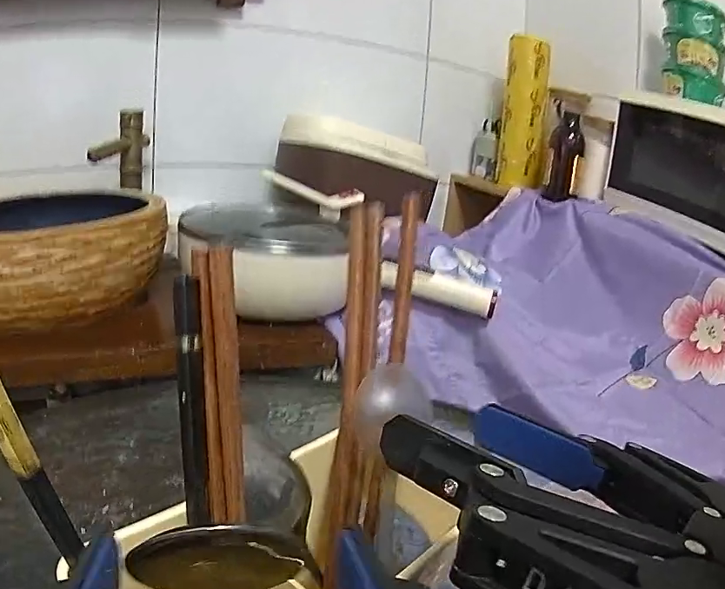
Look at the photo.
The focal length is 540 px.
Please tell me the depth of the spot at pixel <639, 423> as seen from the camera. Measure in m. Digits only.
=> 0.660
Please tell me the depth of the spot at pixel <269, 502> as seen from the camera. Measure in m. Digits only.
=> 0.181
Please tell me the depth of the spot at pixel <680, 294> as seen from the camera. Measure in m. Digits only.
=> 0.755
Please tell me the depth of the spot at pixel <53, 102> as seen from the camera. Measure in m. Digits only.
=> 0.850
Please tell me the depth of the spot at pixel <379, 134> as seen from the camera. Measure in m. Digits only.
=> 0.977
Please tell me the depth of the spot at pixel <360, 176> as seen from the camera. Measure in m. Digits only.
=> 0.917
